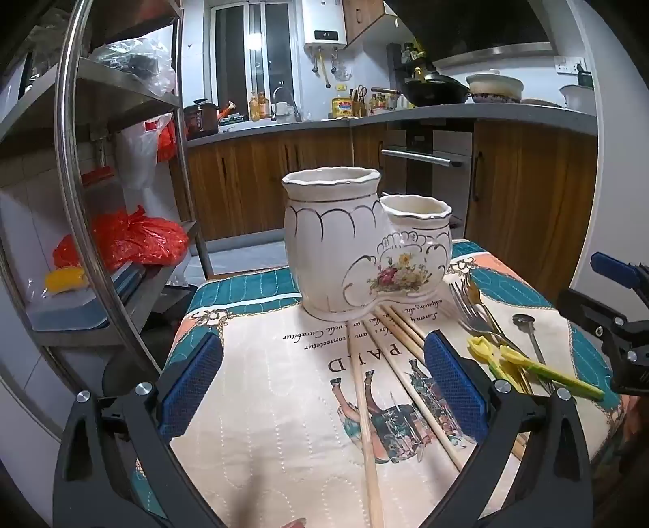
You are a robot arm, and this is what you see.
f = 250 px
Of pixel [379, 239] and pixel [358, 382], pixel [379, 239] is higher.
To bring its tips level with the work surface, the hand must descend 67 mm.
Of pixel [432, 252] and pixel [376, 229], pixel [432, 252] is lower.
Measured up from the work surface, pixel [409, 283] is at 28 mm.
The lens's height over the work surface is 161 mm.
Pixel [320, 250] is 78 mm above the work surface.
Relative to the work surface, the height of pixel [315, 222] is 99 mm.
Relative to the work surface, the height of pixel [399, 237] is 74 mm.
